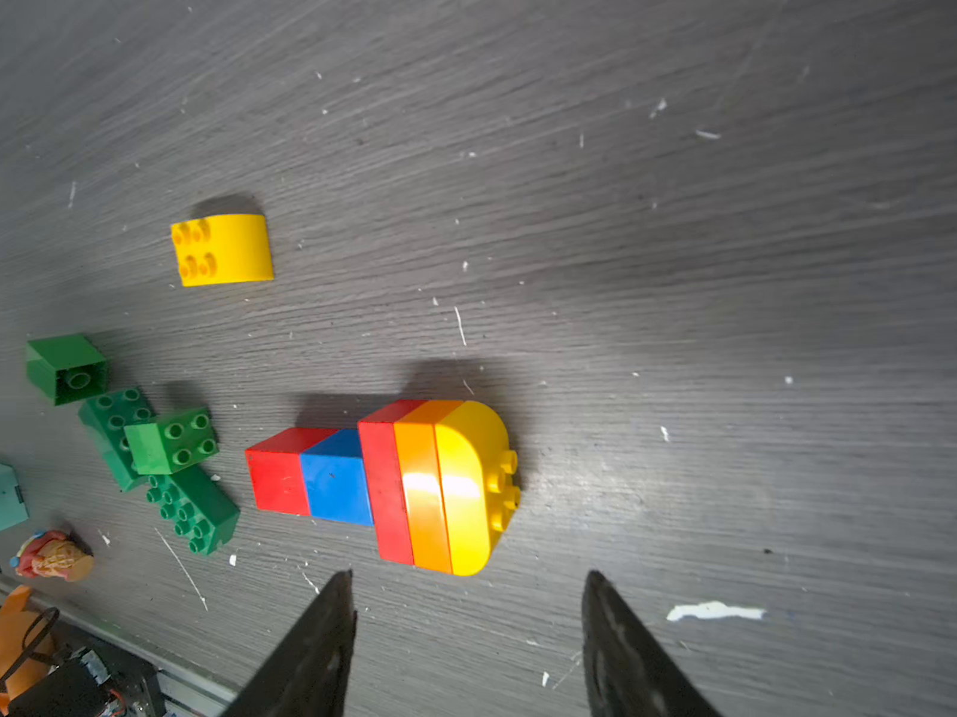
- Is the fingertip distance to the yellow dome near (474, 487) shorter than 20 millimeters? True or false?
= false
